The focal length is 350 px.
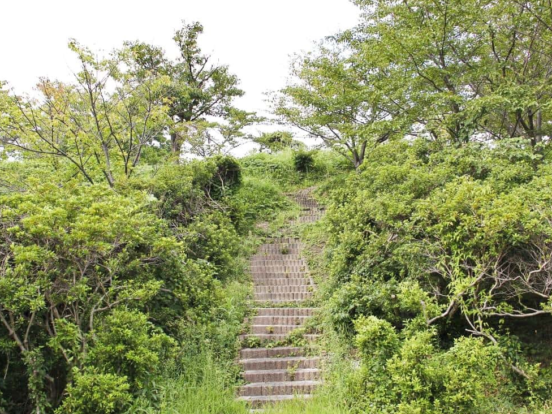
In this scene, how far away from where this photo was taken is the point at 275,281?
354 inches

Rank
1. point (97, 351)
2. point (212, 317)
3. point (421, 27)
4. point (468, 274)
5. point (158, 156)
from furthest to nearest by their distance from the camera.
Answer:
point (158, 156), point (421, 27), point (212, 317), point (468, 274), point (97, 351)

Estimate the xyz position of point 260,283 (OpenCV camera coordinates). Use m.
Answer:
(-0.41, 1.95, 8.90)

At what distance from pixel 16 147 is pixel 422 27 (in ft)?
31.6

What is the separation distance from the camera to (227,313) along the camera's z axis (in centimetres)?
688

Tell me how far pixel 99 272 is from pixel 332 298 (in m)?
4.19

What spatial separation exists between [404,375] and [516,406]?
5.37 feet

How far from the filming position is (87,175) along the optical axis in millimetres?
7569

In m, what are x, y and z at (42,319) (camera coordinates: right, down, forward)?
(-2.88, 1.39, 4.16)

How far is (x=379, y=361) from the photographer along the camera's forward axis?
4.87 meters

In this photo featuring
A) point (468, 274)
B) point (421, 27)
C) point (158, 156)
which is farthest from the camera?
point (158, 156)

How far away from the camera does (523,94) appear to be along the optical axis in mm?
7684

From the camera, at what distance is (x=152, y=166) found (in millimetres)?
10306

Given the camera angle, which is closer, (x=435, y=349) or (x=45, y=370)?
(x=45, y=370)

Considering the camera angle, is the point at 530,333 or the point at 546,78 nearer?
the point at 530,333

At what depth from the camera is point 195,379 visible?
5146 millimetres

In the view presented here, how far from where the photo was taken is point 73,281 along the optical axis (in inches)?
162

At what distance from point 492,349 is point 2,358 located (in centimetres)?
629

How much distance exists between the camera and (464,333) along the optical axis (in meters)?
5.71

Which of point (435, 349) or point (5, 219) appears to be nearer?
point (5, 219)

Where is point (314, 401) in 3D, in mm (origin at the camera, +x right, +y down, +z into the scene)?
(546, 2777, 4974)

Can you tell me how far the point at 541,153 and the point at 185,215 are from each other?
29.8 feet

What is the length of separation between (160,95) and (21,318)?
6.37 meters
